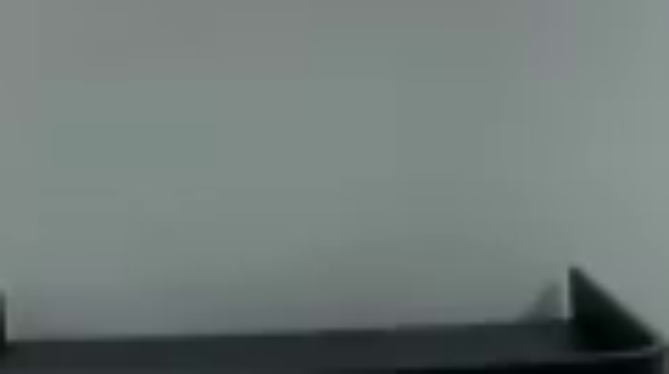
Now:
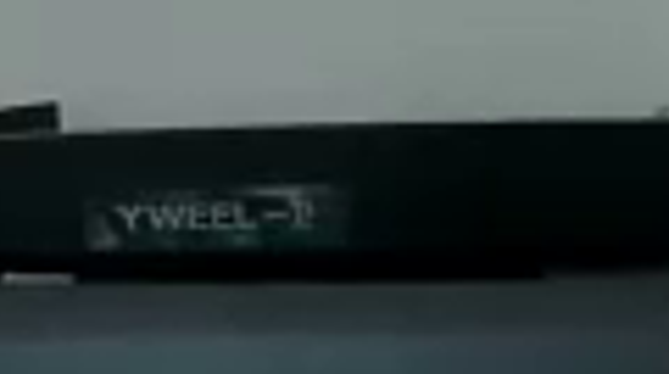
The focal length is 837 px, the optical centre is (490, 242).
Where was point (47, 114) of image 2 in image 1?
out of view
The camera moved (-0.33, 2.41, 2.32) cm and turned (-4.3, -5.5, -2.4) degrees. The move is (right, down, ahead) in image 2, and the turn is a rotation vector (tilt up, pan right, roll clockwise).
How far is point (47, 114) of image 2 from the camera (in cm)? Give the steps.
Same point in image 1: out of view, so can't triangulate
Depth ≈ 21.3 cm
